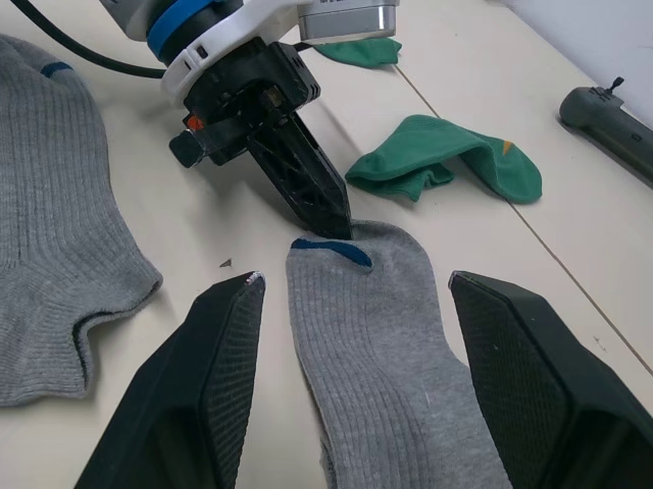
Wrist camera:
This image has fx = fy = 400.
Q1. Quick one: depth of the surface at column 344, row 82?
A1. Approx. 0.330 m

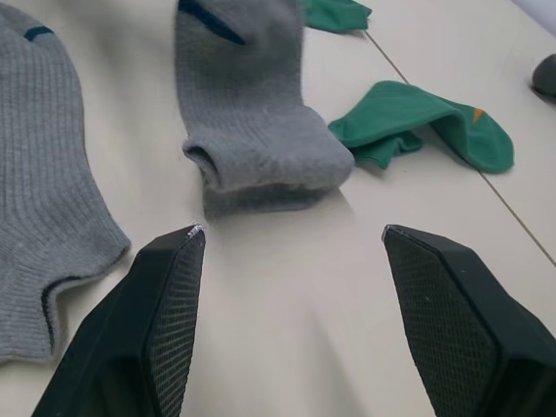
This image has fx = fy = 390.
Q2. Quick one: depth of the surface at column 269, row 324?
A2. Approx. 0.160 m

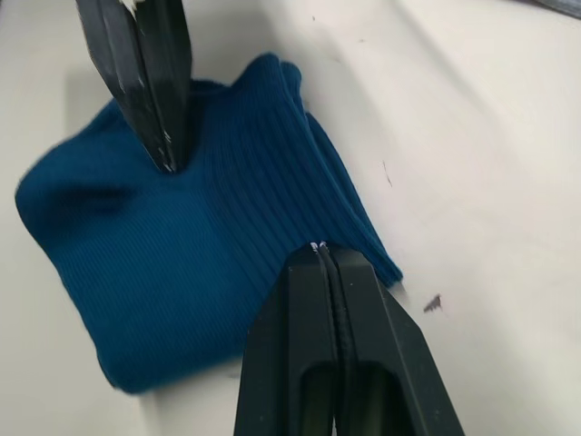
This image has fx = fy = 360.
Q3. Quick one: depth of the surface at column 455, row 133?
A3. Approx. 0.132 m

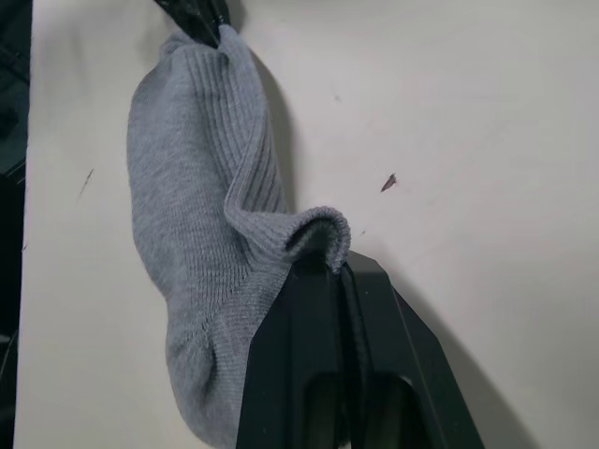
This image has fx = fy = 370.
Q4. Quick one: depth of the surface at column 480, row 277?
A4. Approx. 0.095 m

